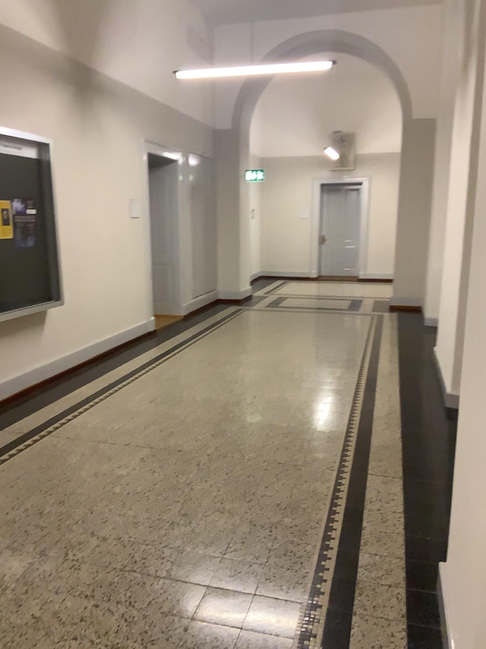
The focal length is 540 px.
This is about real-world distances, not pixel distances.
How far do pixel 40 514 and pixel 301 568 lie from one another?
137 centimetres

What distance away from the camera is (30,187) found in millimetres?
4484

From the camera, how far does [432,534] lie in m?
2.52

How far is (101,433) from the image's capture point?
3.79 m

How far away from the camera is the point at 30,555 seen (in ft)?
8.04

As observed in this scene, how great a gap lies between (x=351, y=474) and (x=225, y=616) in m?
1.37

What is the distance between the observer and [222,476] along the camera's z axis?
318 centimetres

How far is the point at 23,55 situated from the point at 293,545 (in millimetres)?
4223

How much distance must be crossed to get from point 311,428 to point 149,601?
198 cm

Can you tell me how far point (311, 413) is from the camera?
4168 mm

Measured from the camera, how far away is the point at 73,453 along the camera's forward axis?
3479 mm

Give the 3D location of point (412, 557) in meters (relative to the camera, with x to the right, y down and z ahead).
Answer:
(0.77, 1.08, 2.43)

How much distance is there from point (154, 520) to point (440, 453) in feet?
6.10

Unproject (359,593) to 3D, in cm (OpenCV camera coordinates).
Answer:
(48, 112, 219)

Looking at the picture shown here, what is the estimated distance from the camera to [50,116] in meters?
4.75

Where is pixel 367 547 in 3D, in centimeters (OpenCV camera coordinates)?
(58, 106, 249)

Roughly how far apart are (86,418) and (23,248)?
4.98 feet

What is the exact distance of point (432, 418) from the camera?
4.02 metres
